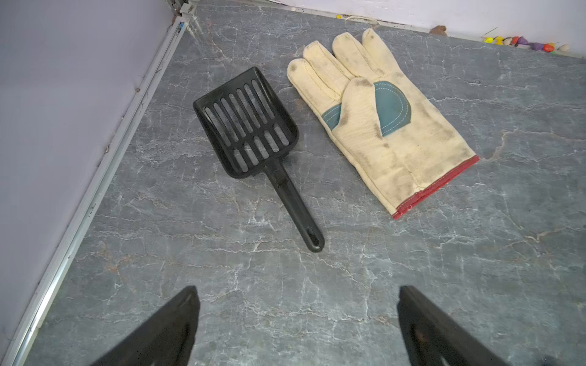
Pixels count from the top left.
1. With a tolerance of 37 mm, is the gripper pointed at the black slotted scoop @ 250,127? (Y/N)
N
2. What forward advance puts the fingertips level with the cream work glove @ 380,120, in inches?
8.3 in
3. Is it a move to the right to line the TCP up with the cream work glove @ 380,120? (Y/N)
Y
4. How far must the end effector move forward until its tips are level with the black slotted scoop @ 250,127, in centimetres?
22.3 cm
